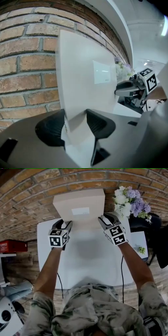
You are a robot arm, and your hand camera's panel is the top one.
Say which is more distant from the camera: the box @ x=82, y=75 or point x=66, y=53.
The box @ x=82, y=75.

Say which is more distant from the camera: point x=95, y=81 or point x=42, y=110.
Point x=42, y=110.

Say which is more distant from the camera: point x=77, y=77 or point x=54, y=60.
Point x=54, y=60.

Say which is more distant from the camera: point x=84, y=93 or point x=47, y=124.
Point x=84, y=93.

